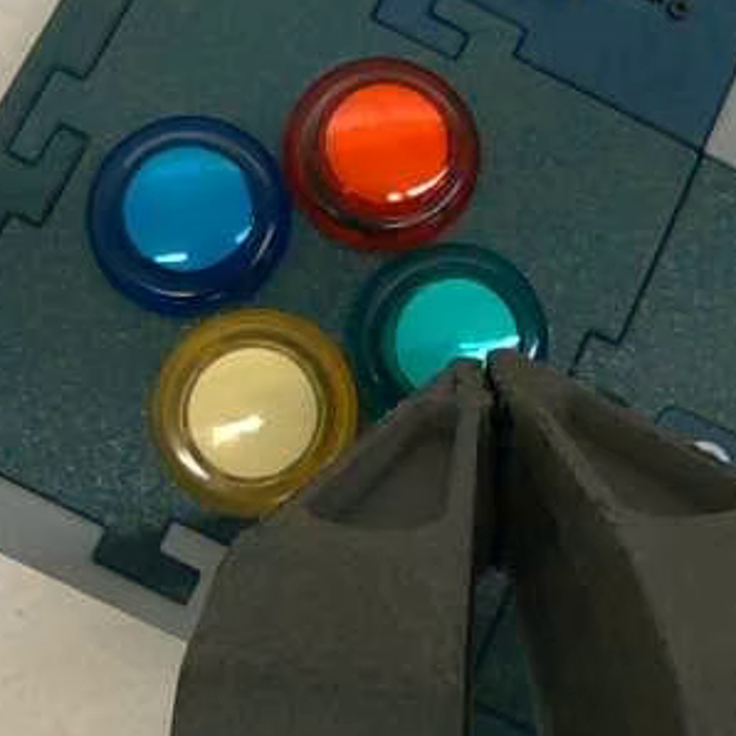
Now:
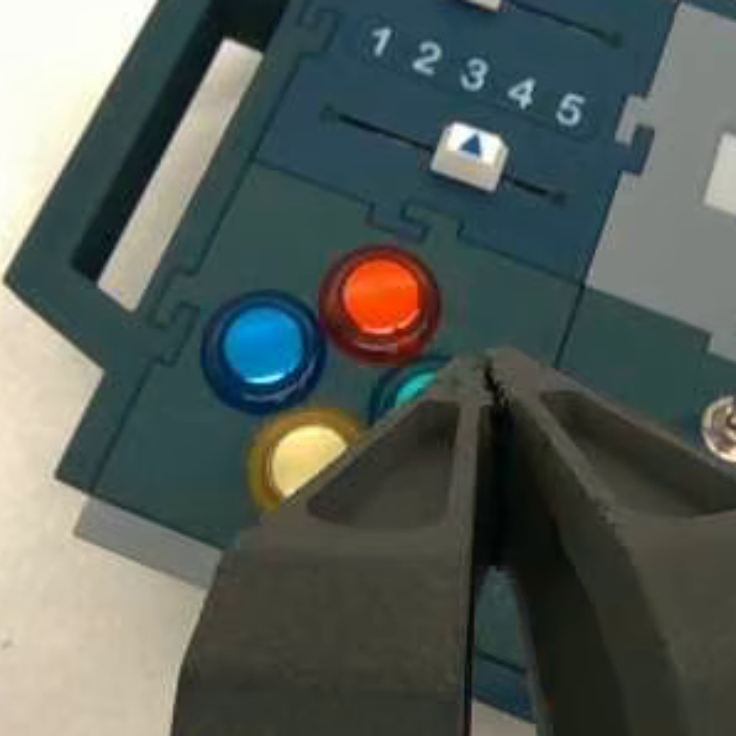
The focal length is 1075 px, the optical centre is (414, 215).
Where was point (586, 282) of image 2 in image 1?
[707, 149]
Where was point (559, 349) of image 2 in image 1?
[656, 251]
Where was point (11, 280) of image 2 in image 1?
out of view
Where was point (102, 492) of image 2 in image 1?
out of view
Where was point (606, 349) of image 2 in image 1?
[726, 257]
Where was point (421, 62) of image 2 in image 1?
out of view
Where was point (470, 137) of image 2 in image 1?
out of view
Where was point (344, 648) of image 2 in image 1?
on the gripper
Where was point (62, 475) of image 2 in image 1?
out of view
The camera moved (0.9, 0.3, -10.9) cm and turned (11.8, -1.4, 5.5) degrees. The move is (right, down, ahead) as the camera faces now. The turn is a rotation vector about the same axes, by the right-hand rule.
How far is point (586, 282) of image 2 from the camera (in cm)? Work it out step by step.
Match in image 1: (707, 149)
Lens distortion: small
With the camera's turn undone = (707, 149) rotated by (-11.8, 1.4, -5.5) degrees = (740, 342)
Shift in x = 740 - 586 = 154 px
Pixels from centre = 740 - 414 = 326 px
Depth = (focal length * move right - pixels from centre * move ahead) / shift = (1075 * 0.9 - 326 * (-10.9)) / 154 = (967.5 - (-3553.4)) / 154 = 4520.9 / 154 = 29.4 cm
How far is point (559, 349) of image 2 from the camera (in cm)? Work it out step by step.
Match in image 1: (656, 251)
Lens distortion: small
With the camera's turn undone = (656, 251) rotated by (-11.8, 1.4, -5.5) degrees = (704, 452)
Shift in x = 704 - 559 = 145 px
Pixels from centre = 704 - 414 = 290 px
Depth = (focal length * move right - pixels from centre * move ahead) / shift = (1075 * 0.9 - 290 * (-10.9)) / 145 = (967.5 - (-3161)) / 145 = 4128.5 / 145 = 28.5 cm
